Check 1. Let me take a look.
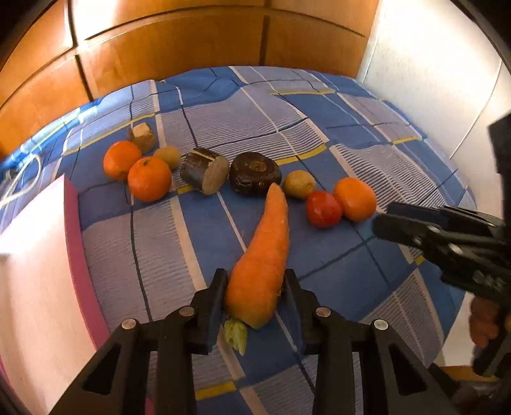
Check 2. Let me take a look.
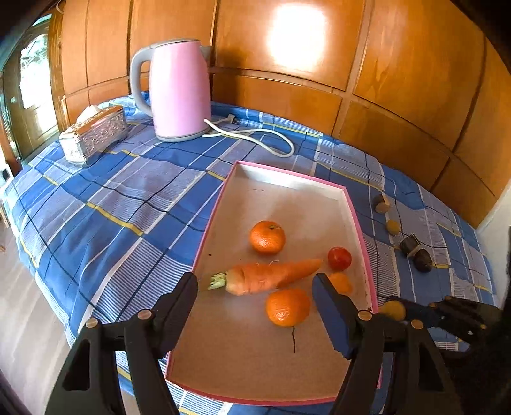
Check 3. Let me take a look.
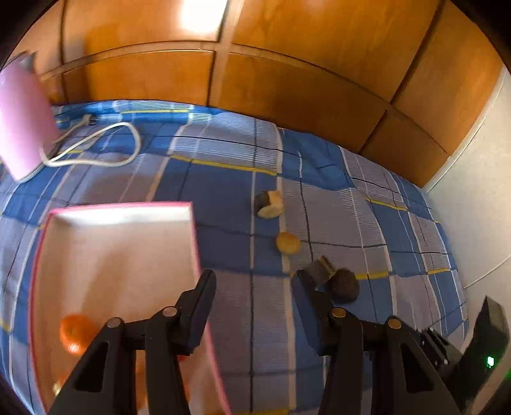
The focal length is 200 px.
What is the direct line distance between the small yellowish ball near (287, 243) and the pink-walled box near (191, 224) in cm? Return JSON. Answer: {"value_cm": 10.8}
